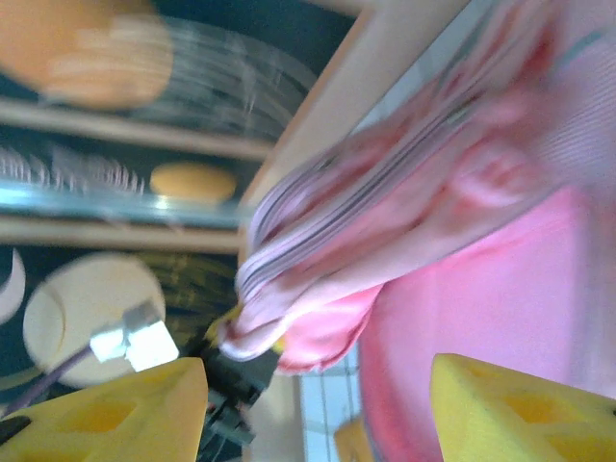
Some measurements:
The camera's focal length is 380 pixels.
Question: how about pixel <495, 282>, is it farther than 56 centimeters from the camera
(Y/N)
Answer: N.

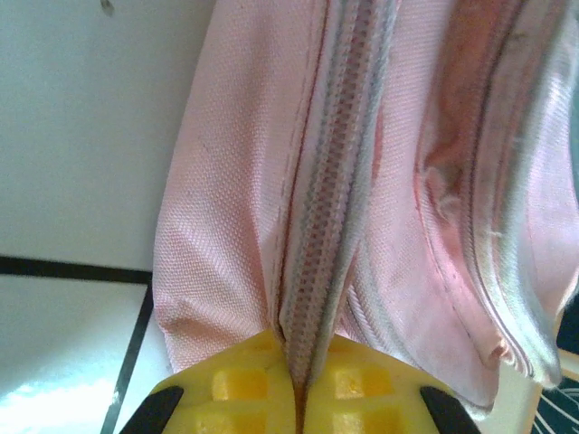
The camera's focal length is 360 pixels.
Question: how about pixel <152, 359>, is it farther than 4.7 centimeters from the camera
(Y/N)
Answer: Y.

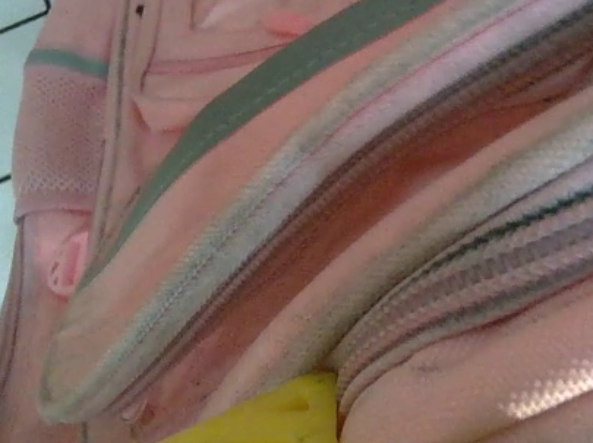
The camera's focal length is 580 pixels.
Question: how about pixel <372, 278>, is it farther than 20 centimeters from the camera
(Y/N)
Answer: N.

